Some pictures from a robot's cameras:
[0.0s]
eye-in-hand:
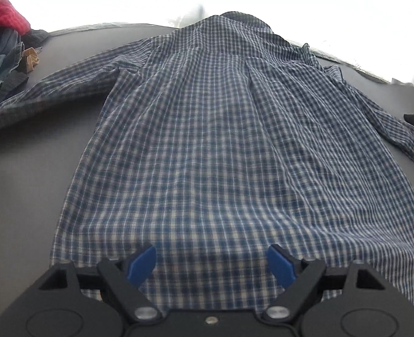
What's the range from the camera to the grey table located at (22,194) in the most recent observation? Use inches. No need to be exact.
approx. 7 in
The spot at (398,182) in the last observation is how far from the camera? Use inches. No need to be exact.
approx. 10 in
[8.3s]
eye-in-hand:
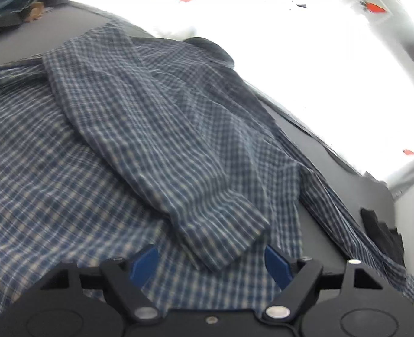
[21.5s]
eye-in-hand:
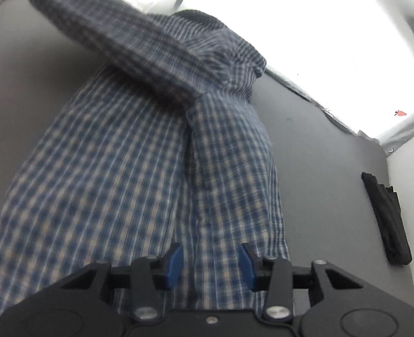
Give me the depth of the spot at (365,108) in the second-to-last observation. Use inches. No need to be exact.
approx. 21 in
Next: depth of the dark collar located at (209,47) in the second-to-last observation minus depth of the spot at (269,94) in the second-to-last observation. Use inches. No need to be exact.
approx. -5 in
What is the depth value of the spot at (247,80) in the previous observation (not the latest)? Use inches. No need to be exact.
approx. 24 in
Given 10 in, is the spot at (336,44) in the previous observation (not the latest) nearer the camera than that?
no
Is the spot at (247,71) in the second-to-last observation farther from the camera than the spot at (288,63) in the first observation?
yes
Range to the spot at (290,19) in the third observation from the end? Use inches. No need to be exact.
approx. 20 in
